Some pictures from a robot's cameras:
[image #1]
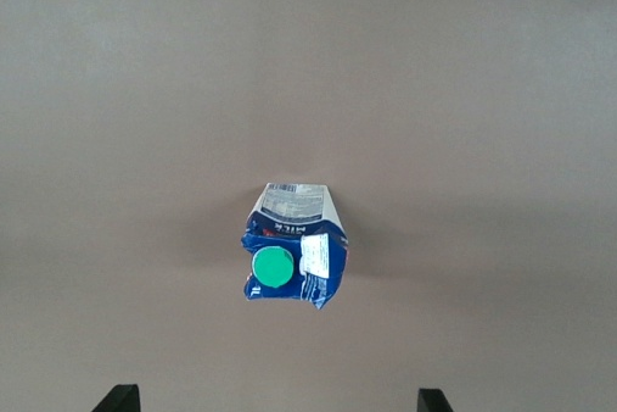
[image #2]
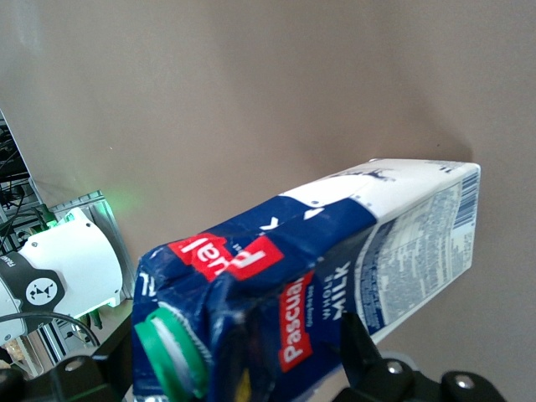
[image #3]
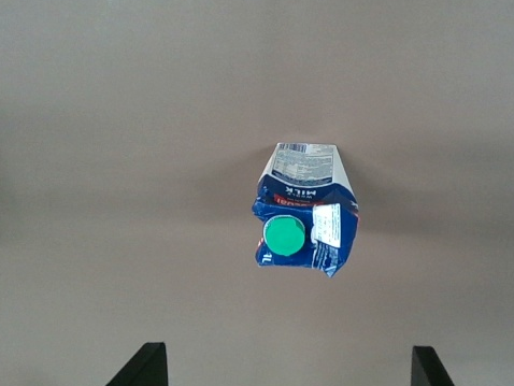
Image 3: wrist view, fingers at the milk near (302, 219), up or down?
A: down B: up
B
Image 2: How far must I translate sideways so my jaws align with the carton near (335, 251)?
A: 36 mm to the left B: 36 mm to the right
B
